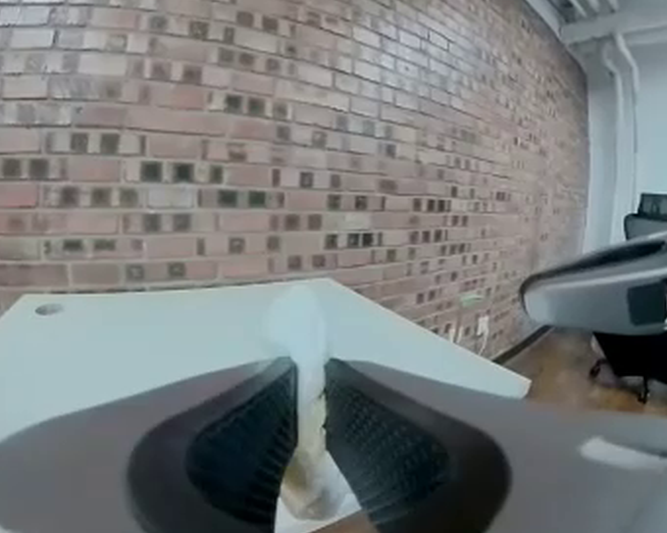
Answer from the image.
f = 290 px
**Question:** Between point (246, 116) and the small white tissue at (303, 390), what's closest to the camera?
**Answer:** the small white tissue at (303, 390)

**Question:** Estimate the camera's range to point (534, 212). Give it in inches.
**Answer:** ~63.3 in

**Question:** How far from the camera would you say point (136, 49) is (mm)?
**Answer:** ~465 mm

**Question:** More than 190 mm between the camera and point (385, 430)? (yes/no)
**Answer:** no

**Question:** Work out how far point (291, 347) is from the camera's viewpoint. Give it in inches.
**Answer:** ~4.6 in

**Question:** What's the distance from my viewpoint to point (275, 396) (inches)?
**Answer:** ~3.9 in

